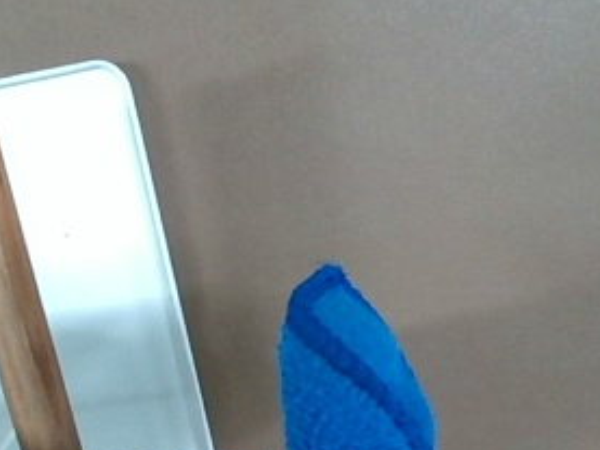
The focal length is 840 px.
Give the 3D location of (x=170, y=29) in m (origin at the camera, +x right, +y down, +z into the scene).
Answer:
(-0.045, -0.067, 0.297)

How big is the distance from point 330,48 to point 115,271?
110 millimetres

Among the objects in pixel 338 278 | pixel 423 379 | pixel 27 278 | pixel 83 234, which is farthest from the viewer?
pixel 423 379

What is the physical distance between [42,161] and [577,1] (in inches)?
7.75

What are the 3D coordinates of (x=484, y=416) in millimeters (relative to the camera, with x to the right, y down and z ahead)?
(72, 75, 325)

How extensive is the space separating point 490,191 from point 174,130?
0.385 feet

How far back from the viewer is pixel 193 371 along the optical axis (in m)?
0.310

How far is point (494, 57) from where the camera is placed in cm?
30.8

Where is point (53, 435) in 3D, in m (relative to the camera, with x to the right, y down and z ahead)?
(-0.062, 0.053, 0.204)

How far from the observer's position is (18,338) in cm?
19.9

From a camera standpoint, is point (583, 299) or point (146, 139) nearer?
point (146, 139)

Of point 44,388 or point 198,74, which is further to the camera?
point 198,74

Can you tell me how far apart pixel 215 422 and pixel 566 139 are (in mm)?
168

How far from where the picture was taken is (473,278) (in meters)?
0.318

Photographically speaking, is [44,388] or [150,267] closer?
[44,388]

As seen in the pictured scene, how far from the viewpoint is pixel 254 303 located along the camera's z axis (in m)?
0.312

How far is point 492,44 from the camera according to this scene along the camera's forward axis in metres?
0.308

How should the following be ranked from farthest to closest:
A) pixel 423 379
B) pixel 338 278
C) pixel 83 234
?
pixel 423 379 > pixel 83 234 > pixel 338 278

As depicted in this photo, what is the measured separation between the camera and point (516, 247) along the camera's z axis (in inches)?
12.51

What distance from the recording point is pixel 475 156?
12.29 inches

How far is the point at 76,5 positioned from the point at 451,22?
0.130 meters

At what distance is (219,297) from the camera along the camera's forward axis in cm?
31.0
